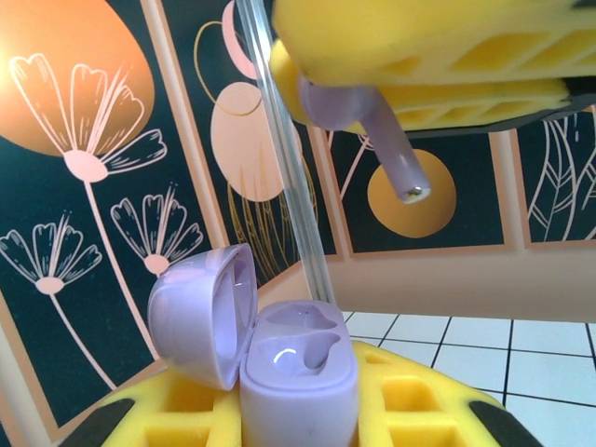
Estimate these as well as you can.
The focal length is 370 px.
### the depth at the lavender earbud at [372, 122]? Answer in a sentence.
The lavender earbud at [372, 122] appears at a camera distance of 2.8 in.

### camera to the spot at [201, 299] distance pls
Answer in a sentence.
Along the camera's viewing axis, the spot at [201, 299] is 2.4 in out.

### Which is at a greater distance from the camera, the spot at [200, 271] or the spot at [223, 228]? Answer in a sentence.
Between the spot at [200, 271] and the spot at [223, 228], the more distant from the lens is the spot at [223, 228].

